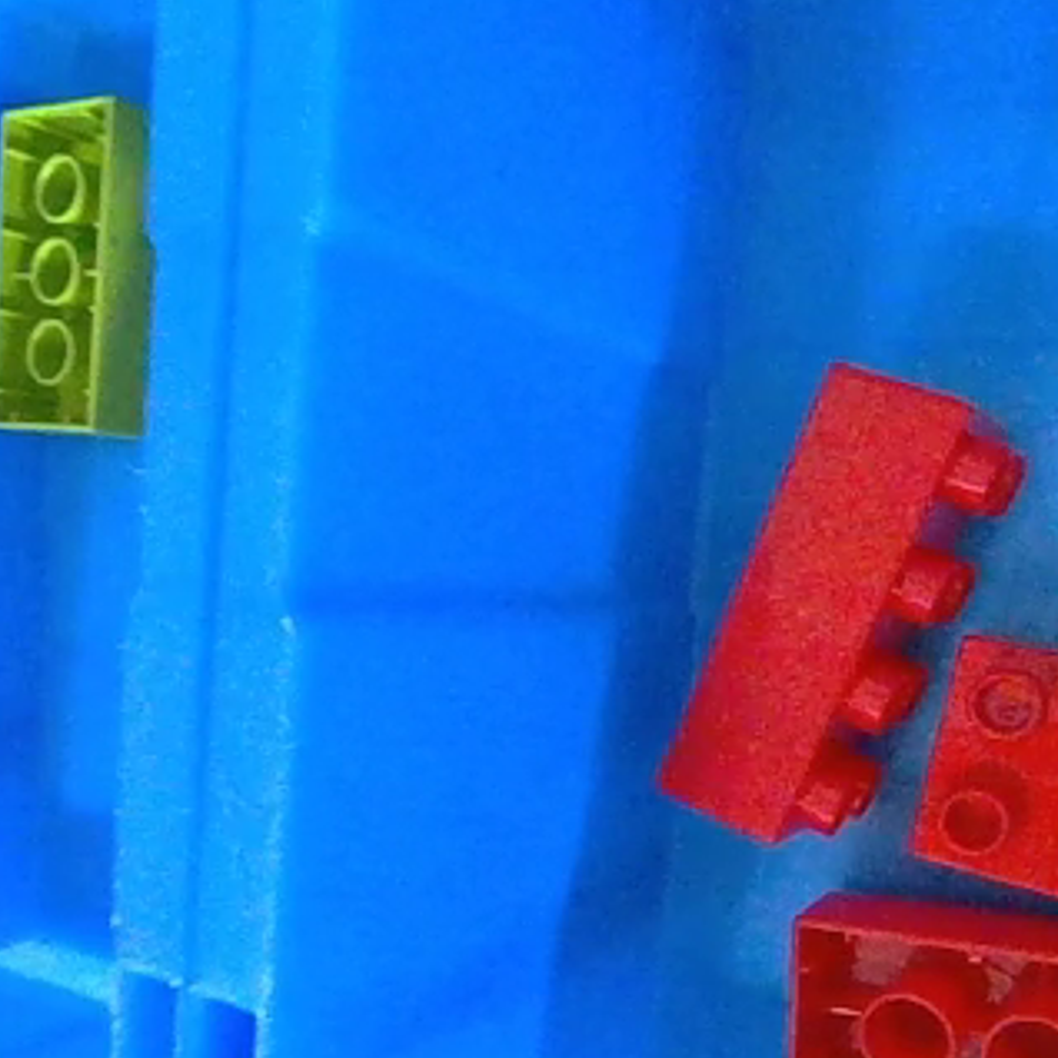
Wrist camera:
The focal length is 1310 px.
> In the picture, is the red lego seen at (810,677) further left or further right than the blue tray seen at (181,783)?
right
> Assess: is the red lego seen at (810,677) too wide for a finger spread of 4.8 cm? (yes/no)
no
